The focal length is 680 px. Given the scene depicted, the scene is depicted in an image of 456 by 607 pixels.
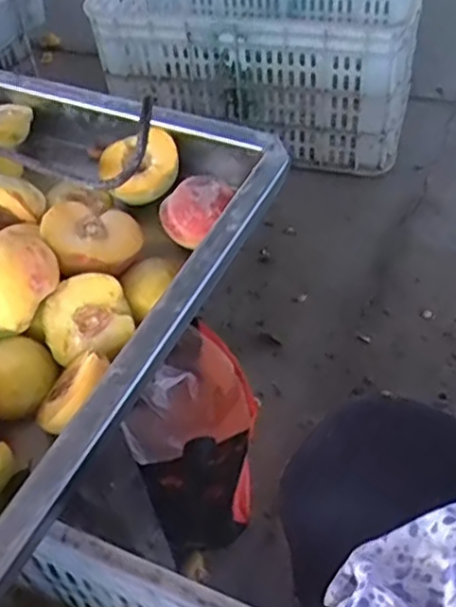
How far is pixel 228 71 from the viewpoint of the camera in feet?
3.45

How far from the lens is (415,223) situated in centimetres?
104.5

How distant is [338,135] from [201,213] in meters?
0.64

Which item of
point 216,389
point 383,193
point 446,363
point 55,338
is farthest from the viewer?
point 383,193

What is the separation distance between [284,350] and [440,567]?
0.64 meters

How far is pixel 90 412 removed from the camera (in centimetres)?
38.9

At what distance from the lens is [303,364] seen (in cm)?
91.8

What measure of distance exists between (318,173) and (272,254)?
176 millimetres

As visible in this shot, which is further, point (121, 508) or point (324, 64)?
point (324, 64)

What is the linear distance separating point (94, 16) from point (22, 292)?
0.77 m

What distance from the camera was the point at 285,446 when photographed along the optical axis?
85.6 centimetres

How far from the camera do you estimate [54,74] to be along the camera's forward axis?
145.1 centimetres

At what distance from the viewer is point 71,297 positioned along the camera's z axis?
46.1cm

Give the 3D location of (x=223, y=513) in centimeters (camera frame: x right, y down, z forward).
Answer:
(-0.5, 21.7, 71.5)

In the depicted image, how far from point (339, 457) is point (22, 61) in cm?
117.9

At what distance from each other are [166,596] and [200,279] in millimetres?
235

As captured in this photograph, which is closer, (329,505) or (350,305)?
(329,505)

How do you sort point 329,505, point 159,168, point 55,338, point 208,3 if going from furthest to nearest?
point 208,3, point 159,168, point 55,338, point 329,505

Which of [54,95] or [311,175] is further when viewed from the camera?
[311,175]

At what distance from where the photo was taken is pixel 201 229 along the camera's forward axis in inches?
19.45

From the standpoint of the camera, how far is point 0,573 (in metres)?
0.34

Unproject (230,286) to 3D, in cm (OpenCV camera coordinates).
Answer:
(0.3, -2.4, 99.1)

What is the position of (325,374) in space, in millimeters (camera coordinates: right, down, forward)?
(128, 93, 905)
